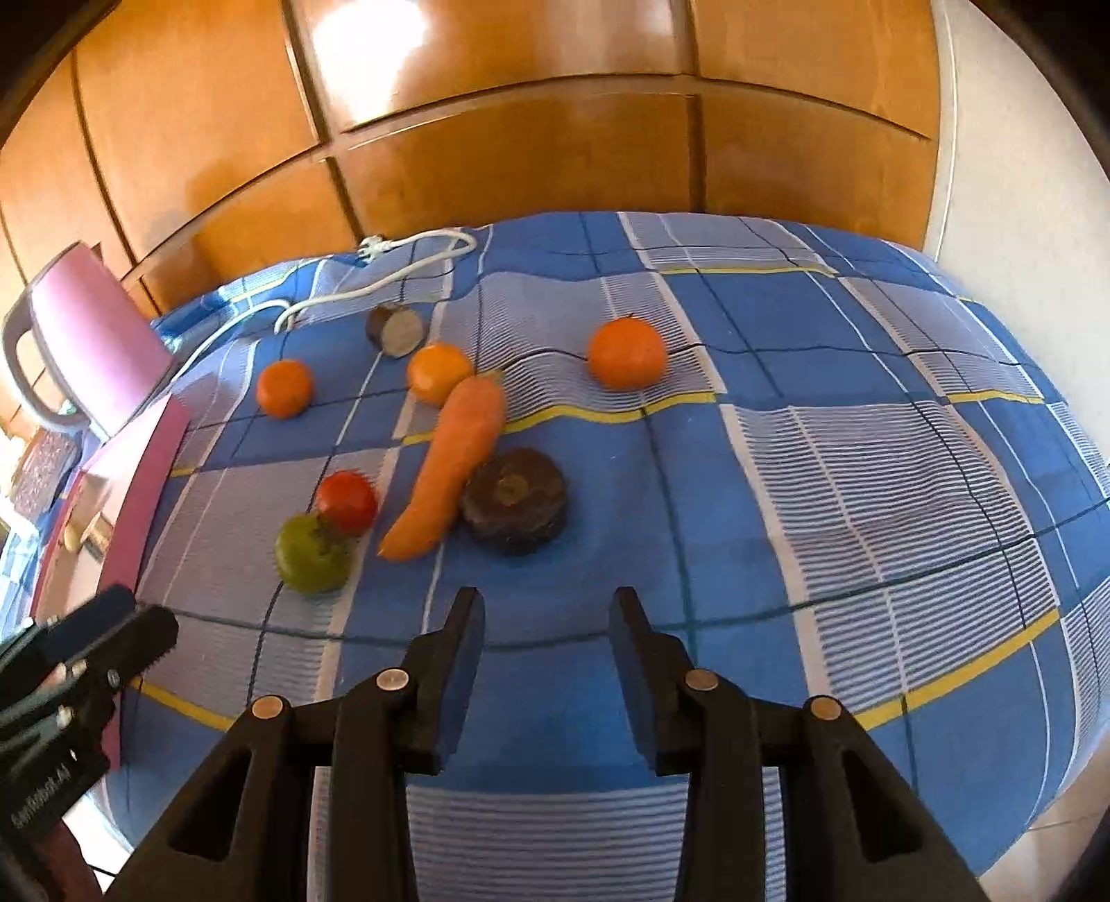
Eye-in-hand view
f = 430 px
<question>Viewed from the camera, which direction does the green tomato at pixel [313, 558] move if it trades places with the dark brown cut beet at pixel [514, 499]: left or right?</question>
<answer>right</answer>
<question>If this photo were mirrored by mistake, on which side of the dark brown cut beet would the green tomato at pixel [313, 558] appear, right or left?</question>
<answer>right</answer>
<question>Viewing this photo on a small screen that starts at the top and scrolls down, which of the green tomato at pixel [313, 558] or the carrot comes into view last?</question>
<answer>the green tomato</answer>
